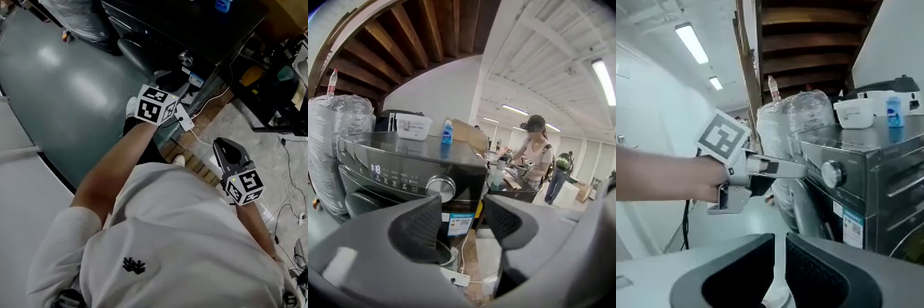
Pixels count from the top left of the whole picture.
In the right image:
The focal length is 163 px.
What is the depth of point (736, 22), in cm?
163.4
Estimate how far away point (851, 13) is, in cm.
127.8
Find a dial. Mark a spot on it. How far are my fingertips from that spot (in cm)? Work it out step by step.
Where the fingertips would meet: pixel (768, 233), depth ≈ 10.7 cm
Dial: pixel (834, 173), depth ≈ 35.5 cm
Forward = object depth - fingertip depth = 35.5 - 10.7 = 24.8 cm
Right of the fingertips ≈ 13.2 cm
Down from the fingertips ≈ -1.4 cm
Straight-line distance = sqrt(forward^2 + right^2 + down^2) = sqrt(24.8^2 + 13.2^2 + (-1.4)^2) = 28.1 cm
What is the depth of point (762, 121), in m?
1.317
